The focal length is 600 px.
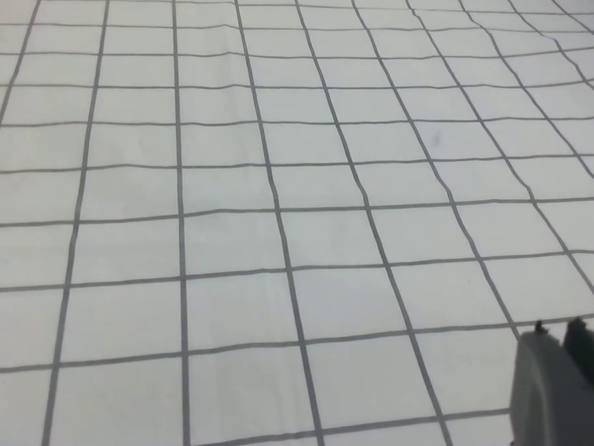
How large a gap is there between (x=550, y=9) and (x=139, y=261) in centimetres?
42.8

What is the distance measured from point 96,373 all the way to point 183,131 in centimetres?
16.0

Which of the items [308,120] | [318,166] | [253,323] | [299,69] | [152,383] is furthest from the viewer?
[299,69]

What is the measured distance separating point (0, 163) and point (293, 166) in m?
0.151

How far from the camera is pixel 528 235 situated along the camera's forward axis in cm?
30.9

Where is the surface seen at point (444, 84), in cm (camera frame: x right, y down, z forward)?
(10.1, -9.5, 41.3)

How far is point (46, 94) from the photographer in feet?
1.193

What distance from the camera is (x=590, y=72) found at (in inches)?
17.39

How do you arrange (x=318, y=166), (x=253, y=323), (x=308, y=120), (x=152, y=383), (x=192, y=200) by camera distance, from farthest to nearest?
(x=308, y=120) → (x=318, y=166) → (x=192, y=200) → (x=253, y=323) → (x=152, y=383)

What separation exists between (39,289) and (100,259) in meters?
0.028

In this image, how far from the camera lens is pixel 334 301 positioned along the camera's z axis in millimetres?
268

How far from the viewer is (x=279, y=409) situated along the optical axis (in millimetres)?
228

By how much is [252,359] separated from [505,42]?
34.6 cm

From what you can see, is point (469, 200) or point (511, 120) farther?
point (511, 120)

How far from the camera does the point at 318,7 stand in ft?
1.582

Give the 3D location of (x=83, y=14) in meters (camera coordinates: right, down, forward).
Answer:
(-0.152, -0.148, 0.439)

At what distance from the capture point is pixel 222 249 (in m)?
0.284

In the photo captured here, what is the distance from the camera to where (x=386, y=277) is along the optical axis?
281 millimetres

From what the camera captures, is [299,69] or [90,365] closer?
[90,365]

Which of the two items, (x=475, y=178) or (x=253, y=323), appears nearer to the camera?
(x=253, y=323)

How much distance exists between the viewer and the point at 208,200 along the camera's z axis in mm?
309

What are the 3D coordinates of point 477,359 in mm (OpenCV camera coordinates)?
(76, 57, 251)

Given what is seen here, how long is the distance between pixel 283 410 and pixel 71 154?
0.606 ft
